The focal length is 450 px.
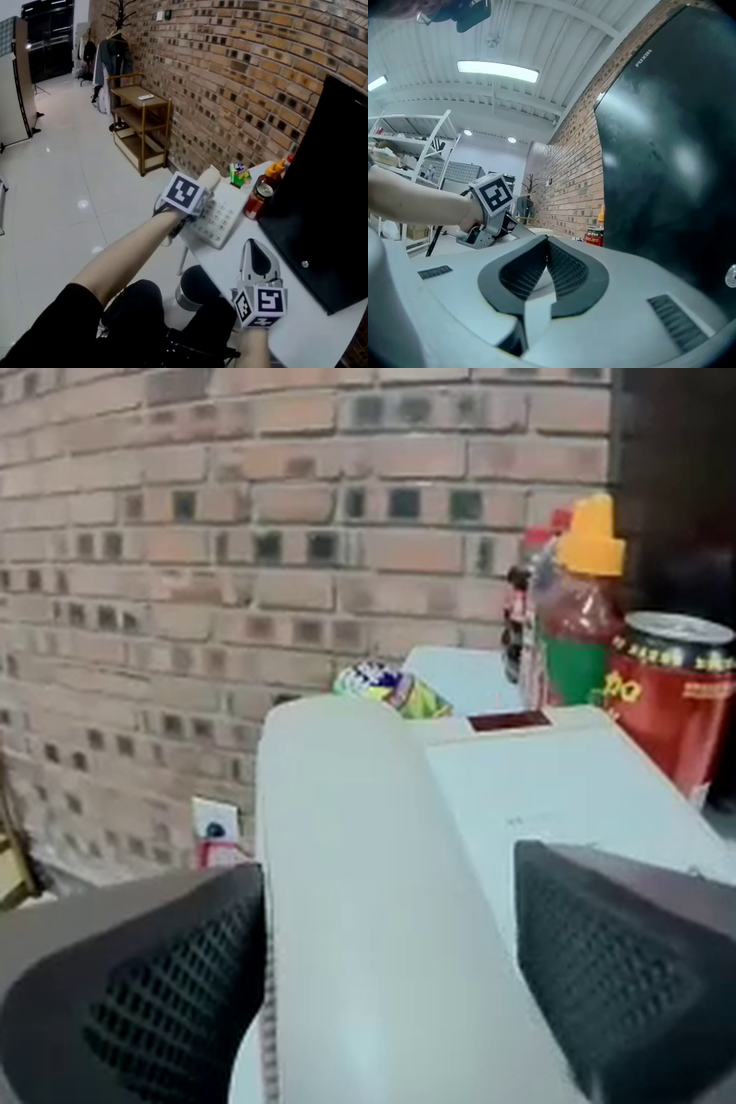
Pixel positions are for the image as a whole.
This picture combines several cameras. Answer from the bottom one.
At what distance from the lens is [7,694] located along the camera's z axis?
860mm

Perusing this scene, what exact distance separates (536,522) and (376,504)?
0.668 ft

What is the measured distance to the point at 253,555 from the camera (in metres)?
0.59

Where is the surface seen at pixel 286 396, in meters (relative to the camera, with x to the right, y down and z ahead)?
(-0.113, -0.441, 0.486)

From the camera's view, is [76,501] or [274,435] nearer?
[274,435]

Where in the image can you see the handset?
(376,1078)

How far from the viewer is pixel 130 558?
0.64m

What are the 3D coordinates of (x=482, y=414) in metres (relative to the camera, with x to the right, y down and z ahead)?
(0.137, -0.382, 0.445)

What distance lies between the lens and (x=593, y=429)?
1.380ft

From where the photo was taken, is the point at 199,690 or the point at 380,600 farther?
the point at 199,690

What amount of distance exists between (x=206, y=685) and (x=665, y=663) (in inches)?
26.09

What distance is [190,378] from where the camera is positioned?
49.8 cm

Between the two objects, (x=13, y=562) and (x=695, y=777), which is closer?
(x=695, y=777)

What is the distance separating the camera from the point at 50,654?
776 mm

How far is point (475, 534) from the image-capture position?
51.2cm

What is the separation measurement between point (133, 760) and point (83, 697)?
0.513 feet

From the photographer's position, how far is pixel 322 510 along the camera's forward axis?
54.4 centimetres

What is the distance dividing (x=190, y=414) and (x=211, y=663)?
0.38 m
